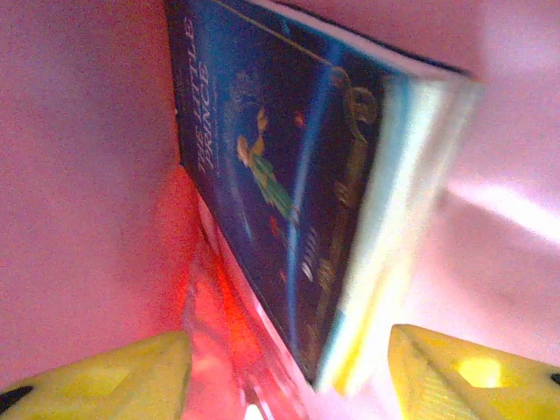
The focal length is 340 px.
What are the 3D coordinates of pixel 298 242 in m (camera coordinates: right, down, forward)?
(0.006, 0.012, 0.128)

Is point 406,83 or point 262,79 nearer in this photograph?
point 406,83

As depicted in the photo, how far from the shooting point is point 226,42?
140 millimetres

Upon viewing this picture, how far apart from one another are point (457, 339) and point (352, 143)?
0.05 metres

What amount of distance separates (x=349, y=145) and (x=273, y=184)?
0.05m

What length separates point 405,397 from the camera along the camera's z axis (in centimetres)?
8.3

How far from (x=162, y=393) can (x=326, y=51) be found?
0.09m

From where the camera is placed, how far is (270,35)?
0.11 m

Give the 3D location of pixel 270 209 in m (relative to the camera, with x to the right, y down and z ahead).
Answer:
(-0.005, 0.000, 0.141)

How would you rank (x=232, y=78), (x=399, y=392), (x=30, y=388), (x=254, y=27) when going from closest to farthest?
(x=30, y=388), (x=399, y=392), (x=254, y=27), (x=232, y=78)

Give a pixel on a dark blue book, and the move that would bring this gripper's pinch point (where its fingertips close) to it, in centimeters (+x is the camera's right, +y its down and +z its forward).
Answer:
[280, 175], offset (-0.3, -4.9, 3.3)

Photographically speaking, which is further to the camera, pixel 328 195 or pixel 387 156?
pixel 328 195

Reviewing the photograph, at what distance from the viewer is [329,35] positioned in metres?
0.09

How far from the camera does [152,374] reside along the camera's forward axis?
7.0cm

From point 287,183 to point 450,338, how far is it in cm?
7.0

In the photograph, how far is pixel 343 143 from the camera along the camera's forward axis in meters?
0.09

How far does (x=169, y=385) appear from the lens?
7.9cm

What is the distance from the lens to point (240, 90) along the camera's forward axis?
0.14m
